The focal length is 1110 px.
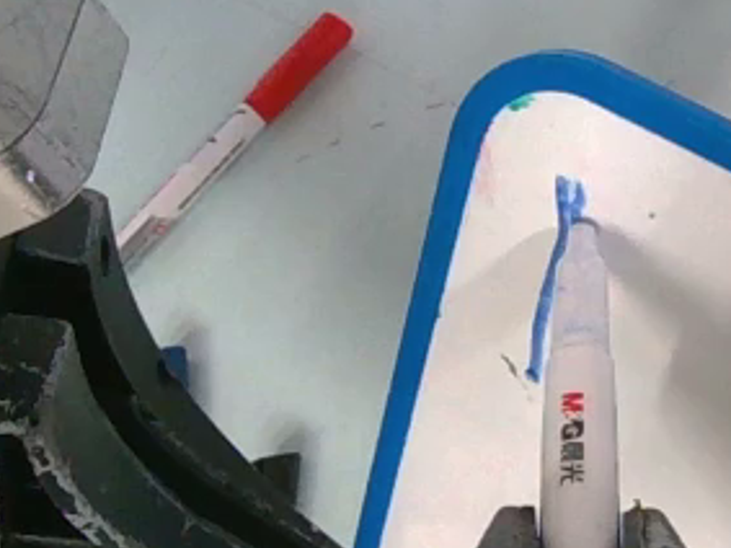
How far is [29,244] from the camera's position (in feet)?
0.662

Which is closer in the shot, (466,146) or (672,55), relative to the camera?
(466,146)

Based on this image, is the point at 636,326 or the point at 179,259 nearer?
the point at 636,326

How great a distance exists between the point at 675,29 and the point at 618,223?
0.688 feet

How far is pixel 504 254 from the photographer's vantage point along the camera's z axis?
0.630 ft

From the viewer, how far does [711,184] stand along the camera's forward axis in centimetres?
16.7

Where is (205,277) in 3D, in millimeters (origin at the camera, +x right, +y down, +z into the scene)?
(-49, 2, 376)

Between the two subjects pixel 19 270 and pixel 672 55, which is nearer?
pixel 19 270

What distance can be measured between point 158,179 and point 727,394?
0.254m

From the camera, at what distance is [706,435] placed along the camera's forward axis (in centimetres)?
18.2

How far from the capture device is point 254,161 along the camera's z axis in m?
0.387

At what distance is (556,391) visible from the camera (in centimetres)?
14.2

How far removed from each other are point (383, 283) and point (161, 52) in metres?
0.118

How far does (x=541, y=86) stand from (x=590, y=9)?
21.1 cm

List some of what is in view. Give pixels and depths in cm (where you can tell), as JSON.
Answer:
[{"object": "short blue stroke", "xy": [543, 319]}, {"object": "red-capped pen", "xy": [238, 130], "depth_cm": 38.4}, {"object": "grey marker", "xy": [579, 391], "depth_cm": 14.0}]

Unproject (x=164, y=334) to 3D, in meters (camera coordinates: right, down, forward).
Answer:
(-0.061, 0.020, 0.373)

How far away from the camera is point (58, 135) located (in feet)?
0.483

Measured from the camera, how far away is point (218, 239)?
1.247 feet
